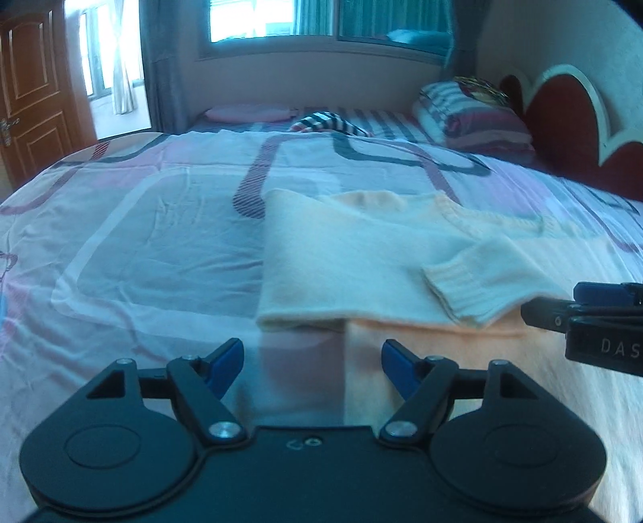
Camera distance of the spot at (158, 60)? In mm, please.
1296
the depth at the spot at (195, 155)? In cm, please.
39
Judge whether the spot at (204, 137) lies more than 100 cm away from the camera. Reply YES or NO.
NO
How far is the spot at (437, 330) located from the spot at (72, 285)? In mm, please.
282
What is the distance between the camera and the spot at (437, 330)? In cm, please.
17
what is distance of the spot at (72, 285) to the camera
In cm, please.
19
